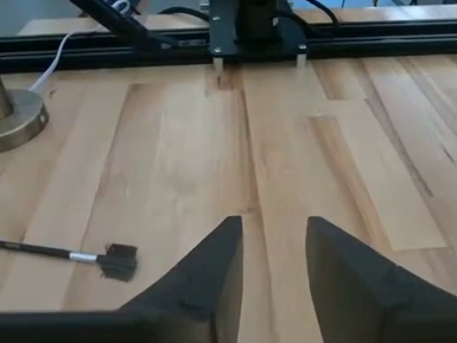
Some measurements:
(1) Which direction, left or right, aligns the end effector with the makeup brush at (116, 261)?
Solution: left
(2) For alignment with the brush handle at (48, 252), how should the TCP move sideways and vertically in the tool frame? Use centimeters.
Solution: left 15.1cm, down 10.0cm
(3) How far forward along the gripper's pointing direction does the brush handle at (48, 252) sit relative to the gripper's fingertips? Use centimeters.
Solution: approximately 14.4cm
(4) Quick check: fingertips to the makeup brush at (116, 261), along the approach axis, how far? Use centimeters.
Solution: approximately 13.4cm
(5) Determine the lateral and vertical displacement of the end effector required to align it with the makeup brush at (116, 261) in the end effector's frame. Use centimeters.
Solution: left 9.8cm, down 10.2cm
